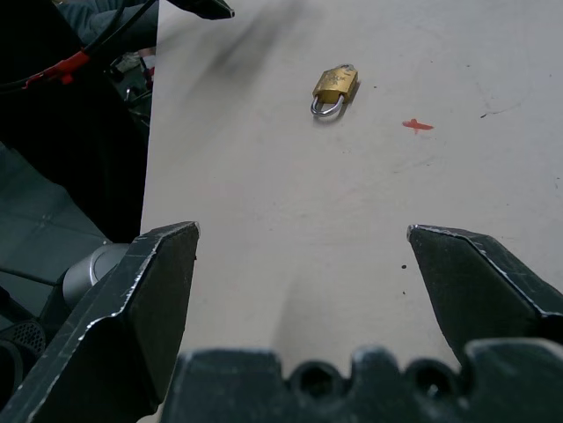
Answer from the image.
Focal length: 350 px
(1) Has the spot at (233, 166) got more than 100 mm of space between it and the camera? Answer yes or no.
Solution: Yes.
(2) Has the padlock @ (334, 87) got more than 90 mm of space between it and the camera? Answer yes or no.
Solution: Yes.
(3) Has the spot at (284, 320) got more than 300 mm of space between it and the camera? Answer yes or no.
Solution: No.
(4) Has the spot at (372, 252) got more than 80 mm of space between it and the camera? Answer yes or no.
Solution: Yes.
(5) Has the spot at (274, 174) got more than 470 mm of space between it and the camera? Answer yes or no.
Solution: No.
